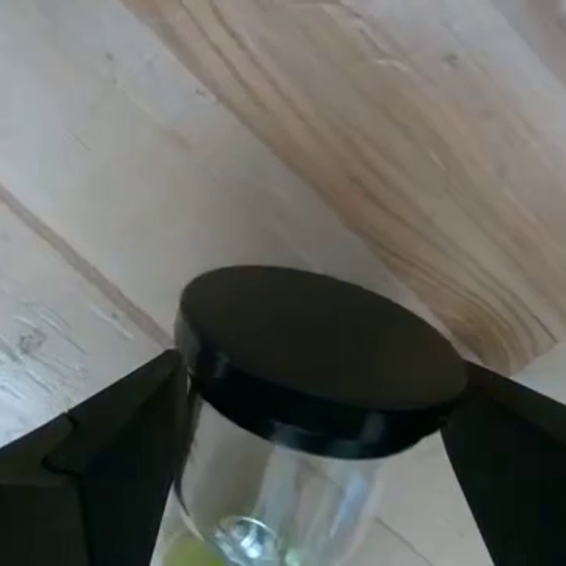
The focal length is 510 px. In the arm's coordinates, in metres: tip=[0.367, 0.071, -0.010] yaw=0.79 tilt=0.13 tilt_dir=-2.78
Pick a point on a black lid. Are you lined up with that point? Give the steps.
Black lid: at (323, 367)
Spot straight below the gripper: (312, 372)
Error right in the image ≈ 0.002 m
Error up in the image ≈ 0.015 m
Image right, in the arm's axes = (cos(yaw), sin(yaw)) = (cos(0.79), sin(0.79)) = (0.704, 0.710)
Image up, in the arm's axes = (-sin(yaw), cos(yaw)) = (-0.710, 0.704)
Move = error right × image right + error up × image up = 0.002 × (0.704, 0.710) + 0.015 × (-0.710, 0.704) = (-0.009, 0.012) m
Target = tip + move = (0.367, 0.071) + (-0.009, 0.012) = (0.358, 0.083) m
Distance to move = √((-0.009)² + 0.012²) = 0.015 m
Lined up (within 0.02 m)? 0.015 < 0.02, so yes
